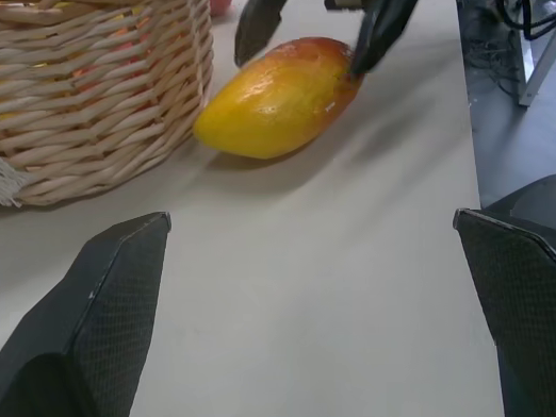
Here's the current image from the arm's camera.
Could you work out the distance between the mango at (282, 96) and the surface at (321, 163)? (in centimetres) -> 5
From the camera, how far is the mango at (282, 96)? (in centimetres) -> 22
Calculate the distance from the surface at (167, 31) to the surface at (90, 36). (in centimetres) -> 4
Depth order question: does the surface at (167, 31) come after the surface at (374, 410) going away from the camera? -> Yes.
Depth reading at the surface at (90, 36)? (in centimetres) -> 17
